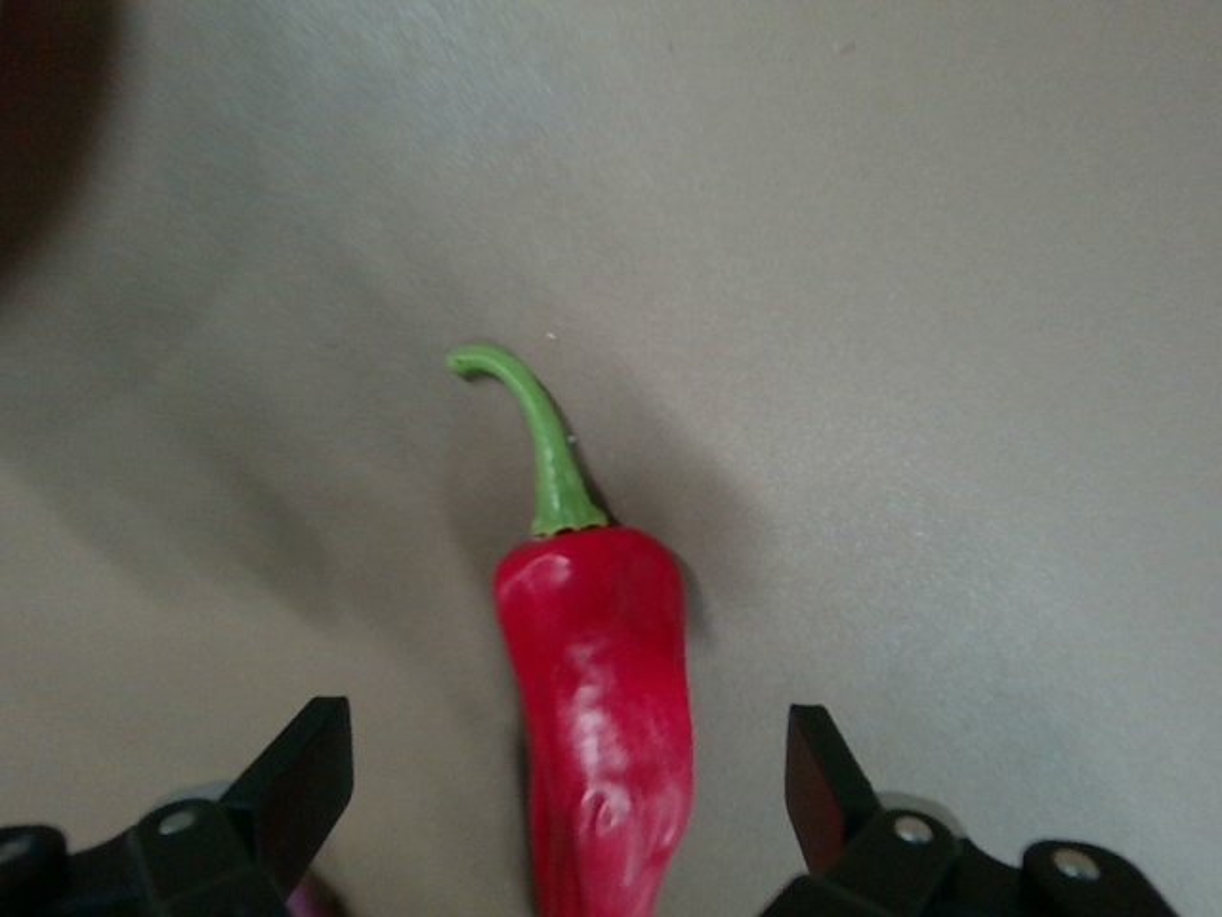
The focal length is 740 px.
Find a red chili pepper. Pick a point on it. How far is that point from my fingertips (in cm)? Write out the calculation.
Where the fingertips would meet: at (570, 746), depth ≈ 16.4 cm
Red chili pepper: at (594, 726), depth ≈ 15.7 cm
Forward = object depth - fingertip depth = 15.7 - 16.4 = -0.7 cm
Right of the fingertips ≈ 0.6 cm
Down from the fingertips ≈ -0.7 cm
Straight-line distance = √(forward² + right² + down²) = √((-0.7)² + 0.6² + (-0.7)²) = 1.2 cm
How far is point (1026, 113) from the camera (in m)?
0.16
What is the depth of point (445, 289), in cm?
17.1
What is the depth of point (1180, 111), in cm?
16.4
